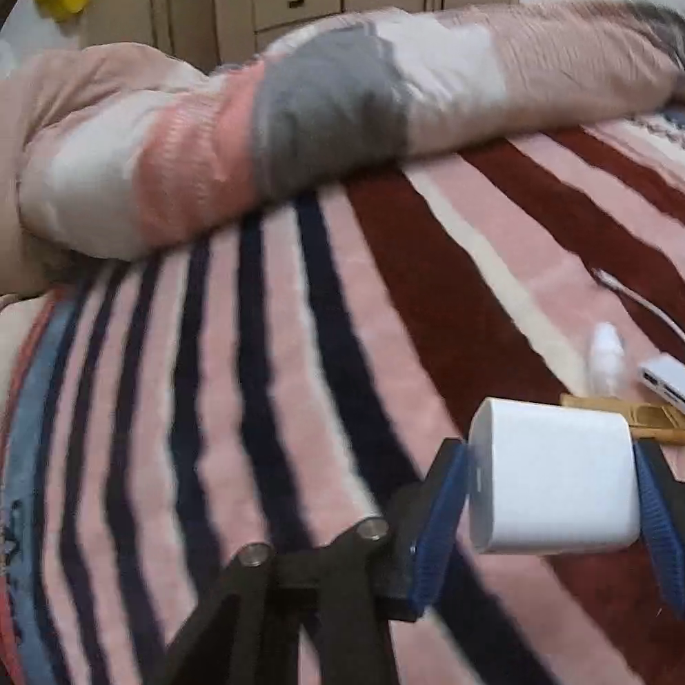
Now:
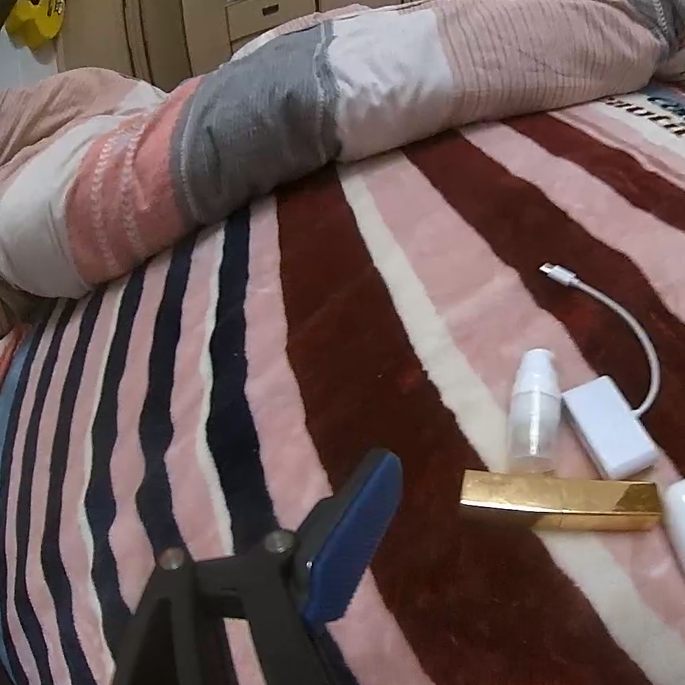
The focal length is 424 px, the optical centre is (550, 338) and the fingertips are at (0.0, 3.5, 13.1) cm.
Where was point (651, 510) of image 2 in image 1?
out of view
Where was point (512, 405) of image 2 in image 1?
[591, 358]
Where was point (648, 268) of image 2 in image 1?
[677, 261]
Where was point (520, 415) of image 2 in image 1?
[599, 367]
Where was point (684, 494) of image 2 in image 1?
out of view
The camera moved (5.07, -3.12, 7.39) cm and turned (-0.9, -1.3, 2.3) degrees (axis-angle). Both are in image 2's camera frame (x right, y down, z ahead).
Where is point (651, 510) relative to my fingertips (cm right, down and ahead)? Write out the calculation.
In image 1: out of view, so can't triangulate
Estimated depth ≈ 17.4 cm
Right of the camera ≈ 4.5 cm
Down from the camera ≈ 7.7 cm
From the fingertips = (right, down, depth) − fingertips = (4.5, 7.7, 17.4) − (0.0, 3.5, 13.1) = (4.5, 4.2, 4.3) cm
Would the fingertips close on that exact spot? no
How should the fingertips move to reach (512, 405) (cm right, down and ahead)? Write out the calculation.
In image 1: (591, 358)
Lens distortion: small
Without the rotation = (591, 358) rotated by (0.9, 1.3, -2.3) degrees = (601, 350)
Shift in x = 601 − 512 = 89 px
Pixels from centre = 601 − 550 = 51 px
Depth = (focal length × move right − pixels from centre × move ahead) / shift = (424 × 5.07 − 51 × 7.39) / 89 = (2149.68 − 376.89) / 89 = 1772.79 / 89 = 19.9 cm
Right of the camera = (x − centre x) × depth / focal length = (512 − 550) × 19.9 / 424 = -1.8 cm
Down from the camera = (y − centre y) × depth / focal length = (405 − 338) × 19.9 / 424 = 3.1 cm
From the fingertips = (right, down, depth) − fingertips = (-1.8, 3.1, 19.9) − (0.0, 3.5, 13.1) = (-1.8, -0.4, 6.8) cm
Would the fingertips close on that exact spot? no
